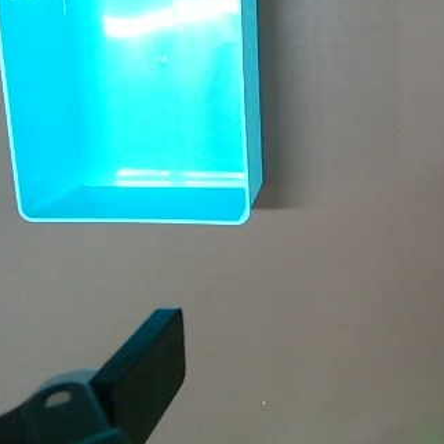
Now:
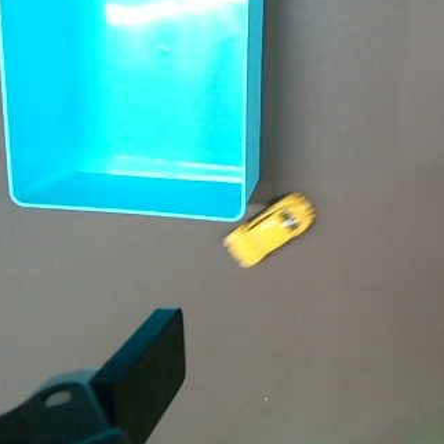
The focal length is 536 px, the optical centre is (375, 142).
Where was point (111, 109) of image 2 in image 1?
[110, 121]
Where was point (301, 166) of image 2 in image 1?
[298, 170]
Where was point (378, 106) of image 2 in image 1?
[372, 110]
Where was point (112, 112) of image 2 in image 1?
[112, 123]
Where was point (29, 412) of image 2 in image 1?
on the gripper
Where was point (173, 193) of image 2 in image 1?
[173, 201]
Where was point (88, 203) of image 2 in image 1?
[91, 213]
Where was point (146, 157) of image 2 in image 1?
[147, 167]
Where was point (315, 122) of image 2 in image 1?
[310, 126]
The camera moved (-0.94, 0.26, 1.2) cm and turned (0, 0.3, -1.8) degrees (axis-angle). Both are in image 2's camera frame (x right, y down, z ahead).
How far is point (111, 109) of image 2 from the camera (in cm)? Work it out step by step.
Match in image 1: (110, 121)
Lens distortion: small
Without the rotation = (110, 121) rotated by (0, -0.3, 1.8) degrees = (107, 113)
Parallax in x = 107 − 111 = -4 px, too small to triangulate
Estimated depth ≈ 61.7 cm
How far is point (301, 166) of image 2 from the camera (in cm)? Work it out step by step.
Match in image 1: (298, 170)
Lens distortion: small
Without the rotation = (298, 170) rotated by (0, -0.3, 1.8) degrees = (294, 168)
Parallax in x = 294 − 301 = -7 px, too small to triangulate
Estimated depth ≈ 62.4 cm
